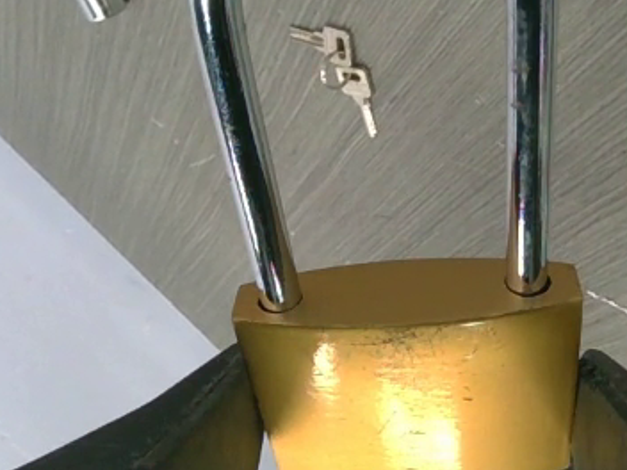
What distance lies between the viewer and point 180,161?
1.821 feet

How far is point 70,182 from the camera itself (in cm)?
71.5

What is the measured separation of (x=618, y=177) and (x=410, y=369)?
0.714ft

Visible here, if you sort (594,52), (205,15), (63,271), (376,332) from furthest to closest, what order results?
(63,271)
(594,52)
(376,332)
(205,15)

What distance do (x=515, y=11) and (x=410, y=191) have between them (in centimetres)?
30.8

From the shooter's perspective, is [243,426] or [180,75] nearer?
[243,426]

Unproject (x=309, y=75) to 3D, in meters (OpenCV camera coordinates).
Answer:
(0.000, -0.081, 0.404)

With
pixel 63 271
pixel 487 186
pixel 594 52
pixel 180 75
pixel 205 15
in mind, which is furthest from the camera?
pixel 63 271

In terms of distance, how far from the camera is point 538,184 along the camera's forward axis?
11.4 centimetres

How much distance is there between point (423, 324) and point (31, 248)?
76.1 cm

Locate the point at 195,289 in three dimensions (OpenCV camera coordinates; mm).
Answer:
(-99, 48, 690)

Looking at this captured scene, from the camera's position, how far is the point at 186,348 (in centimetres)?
84.1

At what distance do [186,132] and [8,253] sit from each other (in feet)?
1.225

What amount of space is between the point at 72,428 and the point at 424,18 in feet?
1.946

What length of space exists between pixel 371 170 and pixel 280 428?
288 millimetres

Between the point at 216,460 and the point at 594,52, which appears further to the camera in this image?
the point at 594,52

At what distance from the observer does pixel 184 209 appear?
600 mm

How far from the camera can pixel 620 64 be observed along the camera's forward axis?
0.906ft

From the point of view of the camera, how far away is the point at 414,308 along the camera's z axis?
128mm

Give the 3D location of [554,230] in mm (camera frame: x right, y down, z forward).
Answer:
(114, -2, 352)

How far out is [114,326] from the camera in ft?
2.703

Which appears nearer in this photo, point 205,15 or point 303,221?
point 205,15

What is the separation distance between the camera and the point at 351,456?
13.9cm
